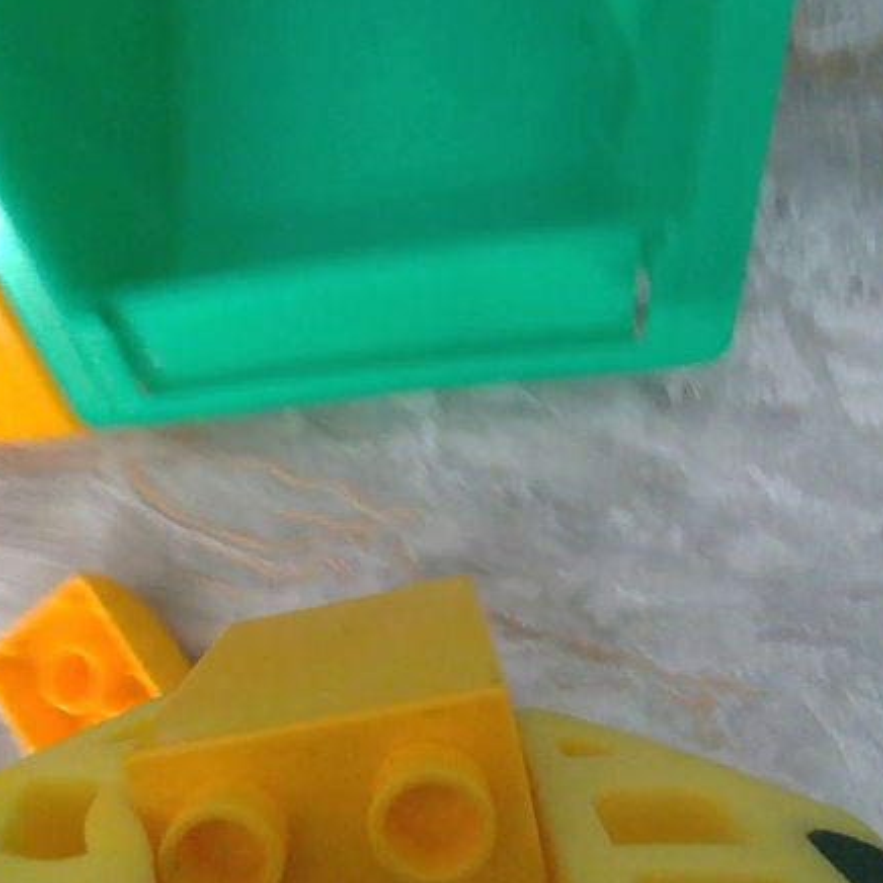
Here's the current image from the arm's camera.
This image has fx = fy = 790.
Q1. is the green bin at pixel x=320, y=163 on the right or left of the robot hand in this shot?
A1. Left.

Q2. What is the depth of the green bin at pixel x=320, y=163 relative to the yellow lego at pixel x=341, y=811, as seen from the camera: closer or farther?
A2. Farther.

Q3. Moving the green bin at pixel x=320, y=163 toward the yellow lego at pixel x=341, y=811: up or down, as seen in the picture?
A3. Down.

